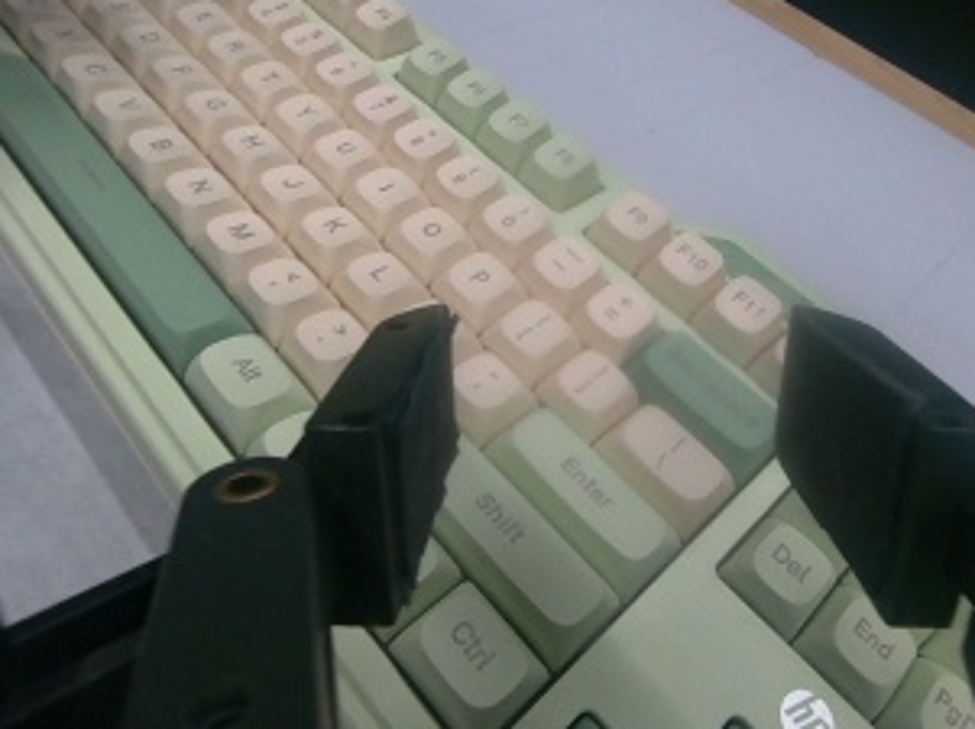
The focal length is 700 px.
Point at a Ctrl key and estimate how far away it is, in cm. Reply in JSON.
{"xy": [461, 652], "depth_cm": 11.5}
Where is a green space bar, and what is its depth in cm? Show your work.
Location: (183, 315)
Opposite edges: (67, 229), (128, 181)
Span in the image = √((128 - 67)² + (229 - 181)²) = 78 px
Actual span ≈ 1.7 cm
Depth = focal length · actual span / span in the image = 700 · 1.7 / 78 = 15.3 cm
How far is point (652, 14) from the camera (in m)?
0.362
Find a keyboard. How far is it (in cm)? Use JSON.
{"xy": [251, 170], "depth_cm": 17.7}
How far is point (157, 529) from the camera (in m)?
0.144
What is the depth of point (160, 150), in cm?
17.2
